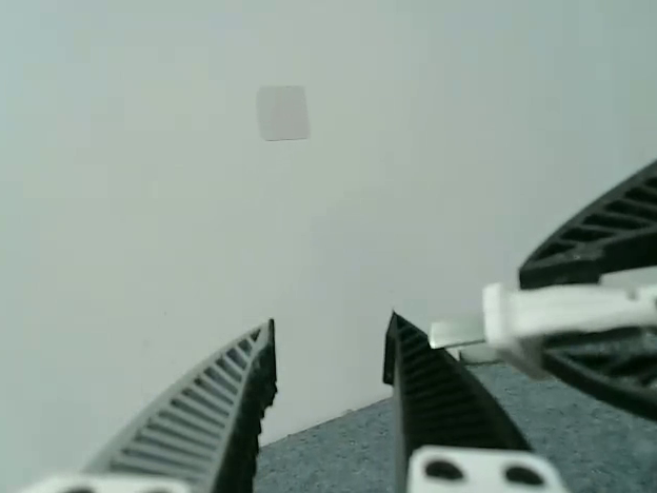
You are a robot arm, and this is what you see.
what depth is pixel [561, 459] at 17 in.
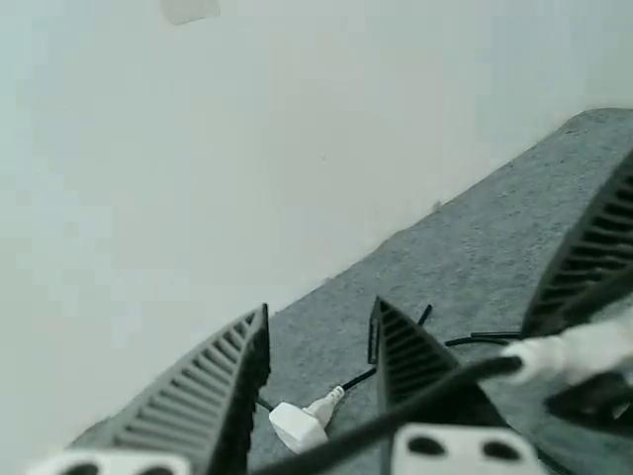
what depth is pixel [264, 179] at 20 in.
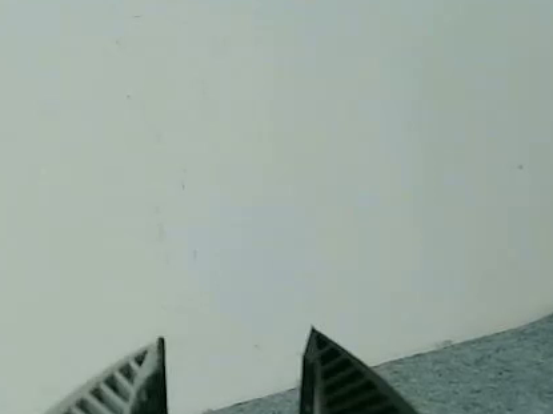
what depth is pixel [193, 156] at 17 in.
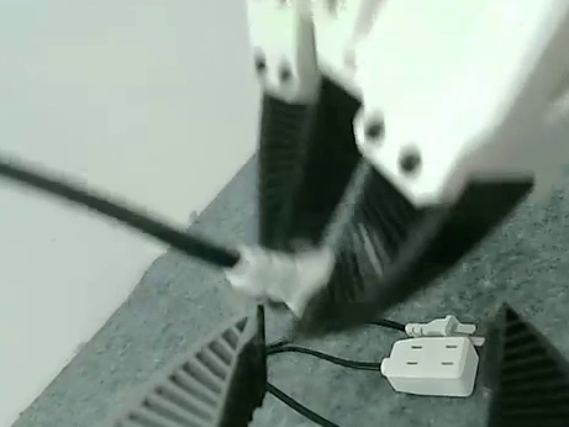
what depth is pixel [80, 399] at 19 in.
